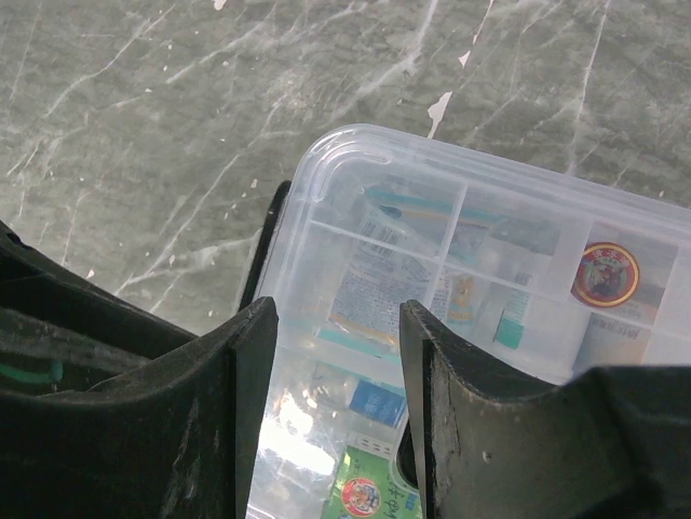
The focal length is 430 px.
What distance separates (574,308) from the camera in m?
0.273

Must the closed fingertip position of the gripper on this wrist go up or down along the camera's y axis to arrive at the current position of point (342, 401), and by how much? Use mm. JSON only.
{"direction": "down", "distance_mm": 78}

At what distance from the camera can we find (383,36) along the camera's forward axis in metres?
0.286

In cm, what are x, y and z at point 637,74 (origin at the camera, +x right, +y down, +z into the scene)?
(17.8, -11.4, 26.4)

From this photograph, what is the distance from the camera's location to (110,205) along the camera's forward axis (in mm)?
316

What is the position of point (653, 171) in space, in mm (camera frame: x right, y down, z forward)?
(188, -53, 263)

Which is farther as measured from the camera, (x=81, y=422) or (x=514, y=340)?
(x=514, y=340)

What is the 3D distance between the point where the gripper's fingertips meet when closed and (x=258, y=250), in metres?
0.163

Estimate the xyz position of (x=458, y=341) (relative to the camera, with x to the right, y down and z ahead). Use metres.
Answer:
(0.025, 0.020, 0.102)

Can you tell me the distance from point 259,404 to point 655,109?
0.291m

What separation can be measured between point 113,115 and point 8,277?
23.0 centimetres

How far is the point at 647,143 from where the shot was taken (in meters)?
0.263

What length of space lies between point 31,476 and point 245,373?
6.6 cm

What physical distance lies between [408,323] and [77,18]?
0.360 meters

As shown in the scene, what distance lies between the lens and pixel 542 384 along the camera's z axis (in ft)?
0.249

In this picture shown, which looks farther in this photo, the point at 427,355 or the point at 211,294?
the point at 211,294

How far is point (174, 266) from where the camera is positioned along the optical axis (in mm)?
309

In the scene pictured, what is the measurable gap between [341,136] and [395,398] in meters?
0.175

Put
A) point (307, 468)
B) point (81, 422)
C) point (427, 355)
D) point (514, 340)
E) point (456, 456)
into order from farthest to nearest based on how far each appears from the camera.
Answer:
point (307, 468) > point (514, 340) > point (427, 355) > point (456, 456) > point (81, 422)

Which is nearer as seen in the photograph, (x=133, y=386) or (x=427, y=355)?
(x=133, y=386)

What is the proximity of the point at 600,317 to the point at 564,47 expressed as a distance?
0.577 ft

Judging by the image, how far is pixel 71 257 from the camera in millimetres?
321

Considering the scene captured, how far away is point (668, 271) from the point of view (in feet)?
0.865

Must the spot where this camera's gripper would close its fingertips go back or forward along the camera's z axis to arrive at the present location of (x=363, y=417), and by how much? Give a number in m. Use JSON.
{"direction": "forward", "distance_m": 0.128}

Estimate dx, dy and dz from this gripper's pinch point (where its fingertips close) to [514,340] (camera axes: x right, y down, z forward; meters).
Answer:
(0.104, 0.036, 0.116)

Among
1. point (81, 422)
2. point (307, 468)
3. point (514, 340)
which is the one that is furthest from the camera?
point (307, 468)

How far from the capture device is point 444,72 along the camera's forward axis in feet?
0.921
